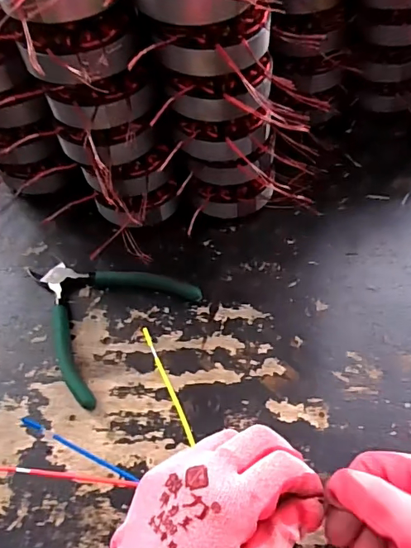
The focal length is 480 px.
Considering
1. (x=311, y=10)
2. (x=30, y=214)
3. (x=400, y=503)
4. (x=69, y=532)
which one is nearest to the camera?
(x=400, y=503)

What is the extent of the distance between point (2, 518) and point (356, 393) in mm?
263

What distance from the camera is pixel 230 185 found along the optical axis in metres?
0.448

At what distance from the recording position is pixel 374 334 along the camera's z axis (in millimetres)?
387

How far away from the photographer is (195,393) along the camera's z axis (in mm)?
370

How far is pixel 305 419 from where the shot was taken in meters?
0.351

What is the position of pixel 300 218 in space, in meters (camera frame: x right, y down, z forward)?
(0.092, -0.054, 0.456)

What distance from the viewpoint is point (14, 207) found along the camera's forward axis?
0.487m

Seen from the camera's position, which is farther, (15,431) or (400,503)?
(15,431)

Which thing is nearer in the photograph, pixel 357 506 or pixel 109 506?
pixel 357 506

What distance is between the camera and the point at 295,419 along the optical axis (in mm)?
352

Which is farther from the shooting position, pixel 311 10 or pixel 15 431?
pixel 311 10

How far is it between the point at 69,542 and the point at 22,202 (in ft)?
1.046

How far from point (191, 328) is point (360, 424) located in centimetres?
15.2

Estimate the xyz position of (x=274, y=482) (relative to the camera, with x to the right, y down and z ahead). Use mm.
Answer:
(36, 108, 247)

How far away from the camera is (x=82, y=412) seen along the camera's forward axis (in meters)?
0.370

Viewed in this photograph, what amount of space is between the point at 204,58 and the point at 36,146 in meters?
0.207

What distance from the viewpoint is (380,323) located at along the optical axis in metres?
0.391

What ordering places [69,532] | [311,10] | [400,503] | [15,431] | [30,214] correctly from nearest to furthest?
[400,503], [69,532], [15,431], [311,10], [30,214]

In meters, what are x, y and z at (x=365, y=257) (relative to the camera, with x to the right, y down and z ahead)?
(0.147, -0.015, 0.429)

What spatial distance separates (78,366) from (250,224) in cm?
20.3

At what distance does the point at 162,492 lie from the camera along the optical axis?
0.255 m

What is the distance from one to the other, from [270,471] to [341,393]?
131 mm
